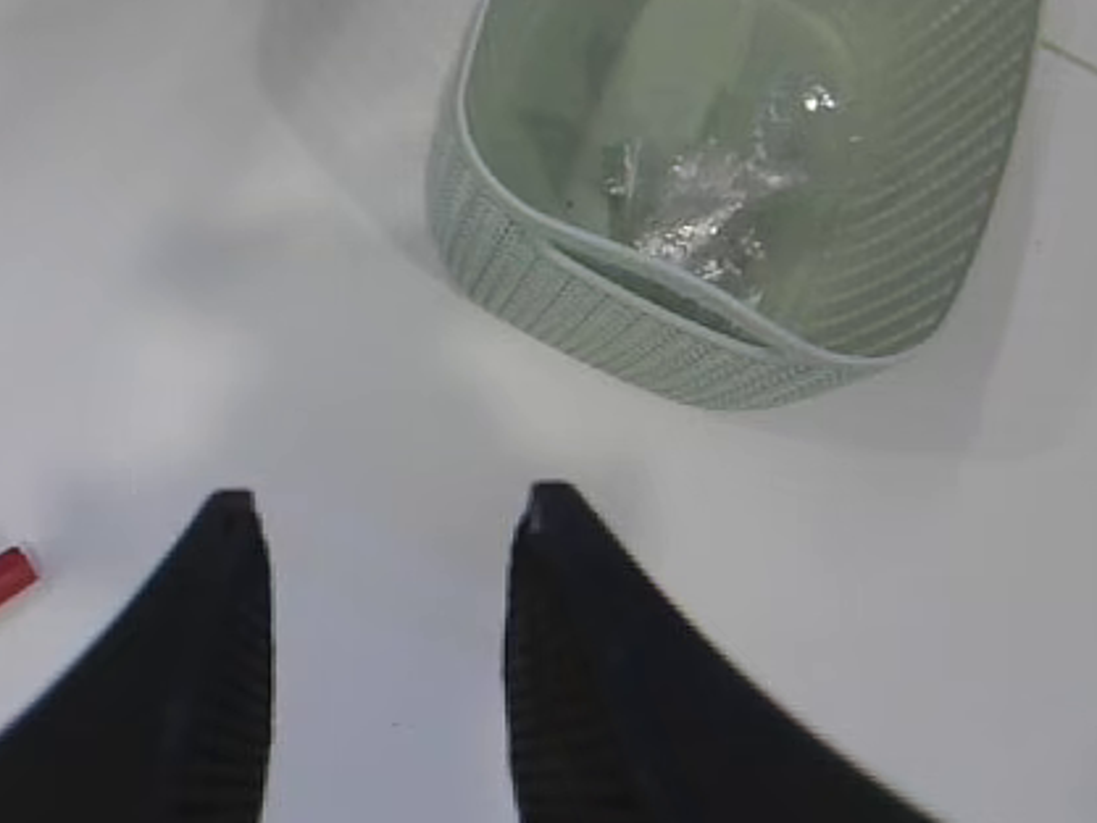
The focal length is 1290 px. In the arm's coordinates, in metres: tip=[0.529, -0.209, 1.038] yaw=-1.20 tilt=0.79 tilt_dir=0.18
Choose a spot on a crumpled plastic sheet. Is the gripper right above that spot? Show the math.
Crumpled plastic sheet: at (708, 185)
Going straight down, the gripper lands at: (189, 659)
Error right in the image ≈ 0.153 m
Error up in the image ≈ 0.140 m
Image right, in the arm's axes = (cos(yaw), sin(yaw)) = (cos(-1.20), sin(-1.20)) = (0.362, -0.932)
Image up, in the arm's axes = (-sin(yaw), cos(yaw)) = (0.932, 0.362)
Move = error right * image right + error up * image up = 0.153 * (0.362, -0.932) + 0.140 * (0.932, 0.362) = (0.186, -0.092) m
Target = tip + move = (0.529, -0.209) + (0.186, -0.092) = (0.715, -0.301) m
Distance to move = sqrt(0.186^2 + (-0.092)^2) = 0.208 m
Lined up (within 0.02 m)? 0.208 >= 0.02, so no
